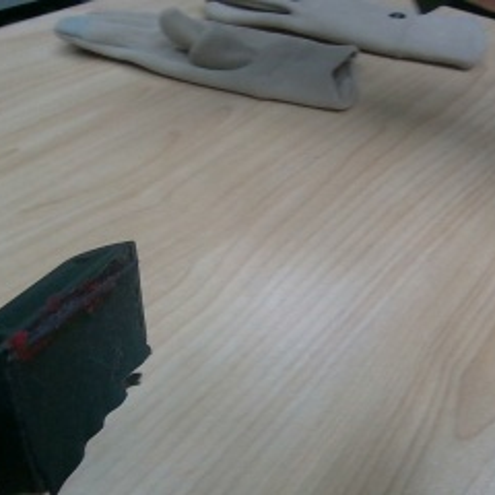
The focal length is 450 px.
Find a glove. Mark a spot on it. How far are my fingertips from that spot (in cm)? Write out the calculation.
Where the fingertips would meet: at (349, 277), depth ≈ 11.4 cm
Glove: at (267, 67), depth ≈ 32.2 cm
Ahead = object depth − fingertip depth = 32.2 − 11.4 = 20.8 cm
Right of the fingertips ≈ -4.2 cm
Down from the fingertips ≈ -13.8 cm
Distance = √(ahead² + right² + down²) = √(20.8² + (-4.2)² + (-13.8)²) = 25.3 cm
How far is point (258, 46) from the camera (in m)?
0.345
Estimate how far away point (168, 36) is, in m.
0.326
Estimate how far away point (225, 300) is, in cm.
19.3
